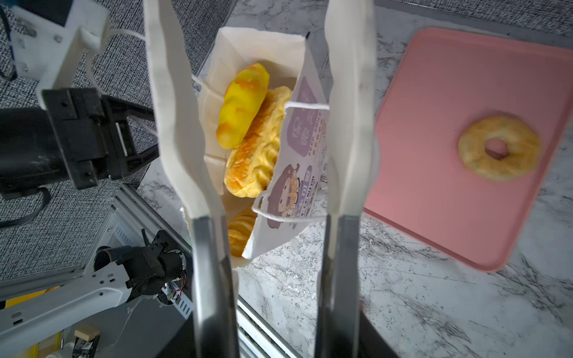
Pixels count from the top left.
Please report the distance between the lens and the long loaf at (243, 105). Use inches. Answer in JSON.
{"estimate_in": 9}
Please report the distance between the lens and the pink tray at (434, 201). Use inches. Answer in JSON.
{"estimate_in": 15}
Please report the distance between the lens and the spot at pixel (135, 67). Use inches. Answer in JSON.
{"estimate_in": 21}
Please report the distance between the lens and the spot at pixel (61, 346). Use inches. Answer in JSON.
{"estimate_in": 23}
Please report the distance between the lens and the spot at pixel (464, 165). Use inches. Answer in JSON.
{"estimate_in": 14}
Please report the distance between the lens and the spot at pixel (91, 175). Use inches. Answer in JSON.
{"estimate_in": 6}
